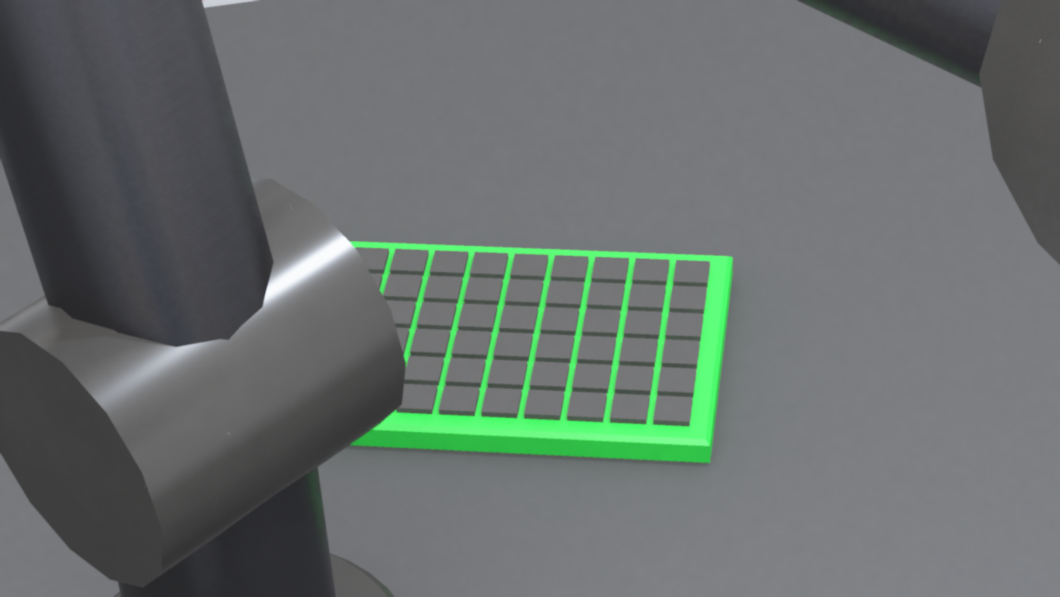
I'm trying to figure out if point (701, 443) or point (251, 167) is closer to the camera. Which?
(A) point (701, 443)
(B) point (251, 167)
(A)
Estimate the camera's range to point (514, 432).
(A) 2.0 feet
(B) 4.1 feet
(B)
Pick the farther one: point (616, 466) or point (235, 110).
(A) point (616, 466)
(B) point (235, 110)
(B)
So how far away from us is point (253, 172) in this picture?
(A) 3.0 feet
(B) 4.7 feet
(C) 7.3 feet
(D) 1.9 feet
(B)
